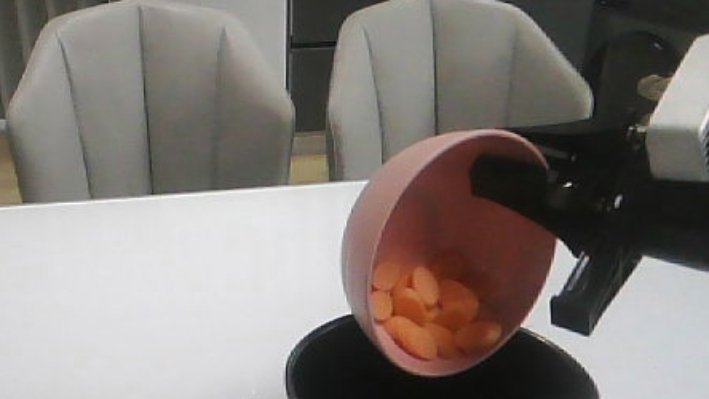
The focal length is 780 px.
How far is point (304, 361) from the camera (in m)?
0.468
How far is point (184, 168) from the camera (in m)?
1.424
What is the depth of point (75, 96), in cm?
134.2
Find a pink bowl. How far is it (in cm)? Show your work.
Location: (417, 209)
Endpoints: (432, 138), (463, 369)
Size in the image = sqrt((463 - 432)^2 + (369 - 138)^2) = 233 px
Physical size: about 12.3 cm
Distance = focal length * physical size / size in the image = 780 * 12.3 / 233 = 41.2 cm
